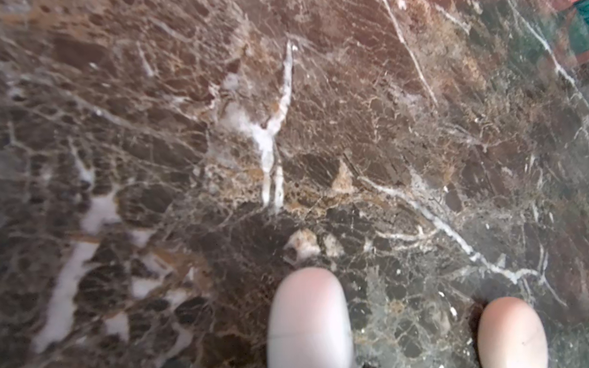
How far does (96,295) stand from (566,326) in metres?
0.313

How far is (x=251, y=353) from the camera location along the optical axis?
0.105 m

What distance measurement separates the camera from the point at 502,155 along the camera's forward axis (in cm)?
23.1

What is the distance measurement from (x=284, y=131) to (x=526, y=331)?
0.534 ft

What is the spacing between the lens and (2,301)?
3.12 inches

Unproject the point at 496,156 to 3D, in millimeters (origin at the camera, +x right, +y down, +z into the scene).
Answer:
(150, -19, 226)

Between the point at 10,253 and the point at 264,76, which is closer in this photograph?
the point at 10,253

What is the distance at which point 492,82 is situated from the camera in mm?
247

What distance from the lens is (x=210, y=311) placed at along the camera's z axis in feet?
0.333

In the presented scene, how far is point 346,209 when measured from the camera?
0.140m

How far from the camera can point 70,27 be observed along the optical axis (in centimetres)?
10.1

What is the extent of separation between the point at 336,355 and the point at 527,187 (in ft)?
0.812

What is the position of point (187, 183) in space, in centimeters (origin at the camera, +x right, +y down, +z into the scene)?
(-3.4, 0.0, 10.8)

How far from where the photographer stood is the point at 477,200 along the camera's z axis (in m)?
0.199

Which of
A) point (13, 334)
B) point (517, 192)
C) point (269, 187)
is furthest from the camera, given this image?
point (517, 192)

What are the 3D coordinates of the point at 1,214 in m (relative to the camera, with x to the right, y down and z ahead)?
(-0.071, 0.007, 0.083)

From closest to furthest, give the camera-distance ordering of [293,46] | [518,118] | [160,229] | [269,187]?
1. [160,229]
2. [269,187]
3. [293,46]
4. [518,118]

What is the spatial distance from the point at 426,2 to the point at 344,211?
163 millimetres

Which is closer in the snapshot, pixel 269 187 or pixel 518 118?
pixel 269 187

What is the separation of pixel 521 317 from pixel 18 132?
22.4 centimetres

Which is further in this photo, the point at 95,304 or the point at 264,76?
the point at 264,76

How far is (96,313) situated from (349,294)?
0.088m

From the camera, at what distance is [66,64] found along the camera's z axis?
0.098 metres
